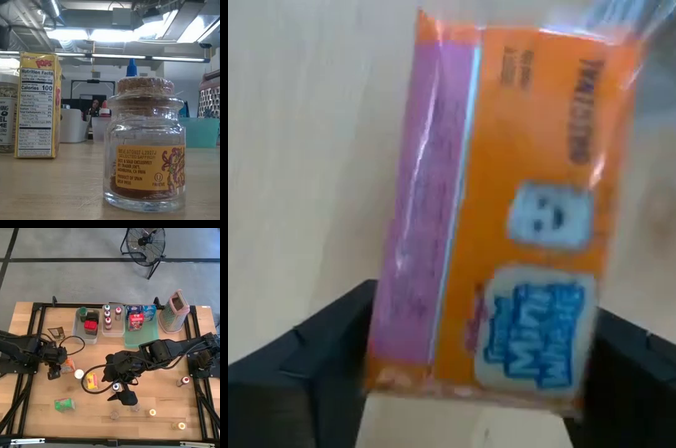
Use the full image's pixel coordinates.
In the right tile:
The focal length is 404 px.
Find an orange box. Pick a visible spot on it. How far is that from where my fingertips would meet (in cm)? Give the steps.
Where the fingertips would meet: at (455, 298), depth ≈ 11.0 cm
Orange box: at (501, 213), depth ≈ 6.6 cm
Forward = object depth − fingertip depth = 6.6 − 11.0 = -4.4 cm
Right of the fingertips ≈ 0.3 cm
Down from the fingertips ≈ -2.1 cm
Straight-line distance = √(forward² + right² + down²) = √((-4.4)² + 0.3² + (-2.1)²) = 4.9 cm
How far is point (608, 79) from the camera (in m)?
0.065
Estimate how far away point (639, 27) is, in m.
0.113
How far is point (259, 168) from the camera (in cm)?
18.7
